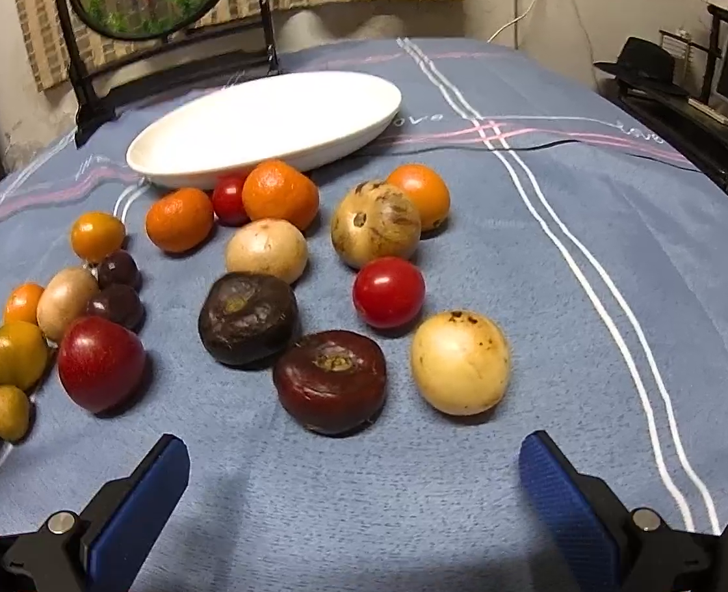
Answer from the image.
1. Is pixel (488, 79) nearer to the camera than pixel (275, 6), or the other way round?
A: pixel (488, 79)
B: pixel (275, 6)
A
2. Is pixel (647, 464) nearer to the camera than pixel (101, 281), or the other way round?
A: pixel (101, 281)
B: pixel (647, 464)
B
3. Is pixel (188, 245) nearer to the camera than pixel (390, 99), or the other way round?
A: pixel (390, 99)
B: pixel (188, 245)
B
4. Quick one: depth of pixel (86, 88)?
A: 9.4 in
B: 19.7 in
B
